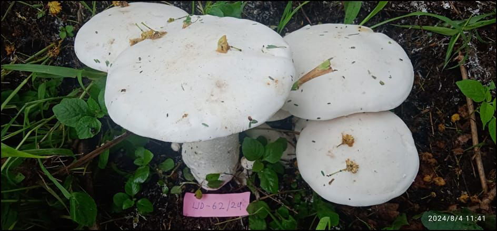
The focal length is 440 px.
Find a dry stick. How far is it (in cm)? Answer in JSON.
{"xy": [474, 130], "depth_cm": 48.5}
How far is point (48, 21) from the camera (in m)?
0.51
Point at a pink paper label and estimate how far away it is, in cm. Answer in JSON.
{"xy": [216, 205], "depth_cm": 48.9}
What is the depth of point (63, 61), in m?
0.51
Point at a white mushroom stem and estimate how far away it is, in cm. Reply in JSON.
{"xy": [212, 159], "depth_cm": 45.1}
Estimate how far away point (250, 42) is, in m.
0.36
